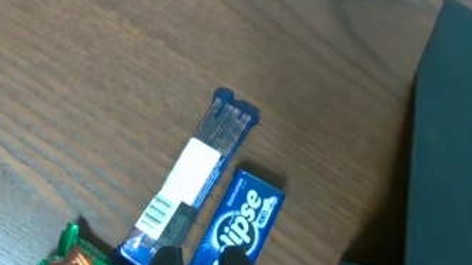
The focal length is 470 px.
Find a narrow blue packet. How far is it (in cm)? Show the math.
Location: (245, 212)
Edges: (213, 219), (261, 244)
Size in the image = √((261 - 213)² + (244 - 219)²) = 54 px
Real size ≈ 3.7 cm
Distance from the camera = focal length × real size / size in the image = 470 × 3.7 / 54 = 32.2 cm
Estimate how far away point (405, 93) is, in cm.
37.3
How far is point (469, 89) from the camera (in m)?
0.381
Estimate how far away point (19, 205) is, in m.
0.316
